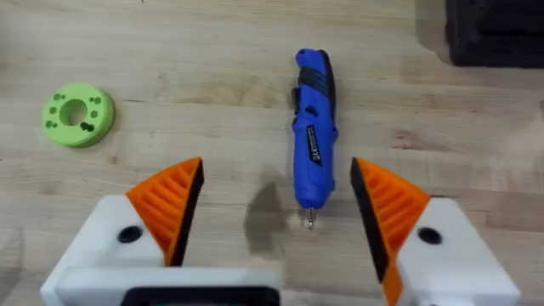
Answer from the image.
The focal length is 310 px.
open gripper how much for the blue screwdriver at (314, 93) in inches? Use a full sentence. In reality, the blue screwdriver at (314, 93) is 2.0 in wide.
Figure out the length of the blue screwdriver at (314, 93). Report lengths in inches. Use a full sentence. Judging from the image, the blue screwdriver at (314, 93) is about 8.1 in long.
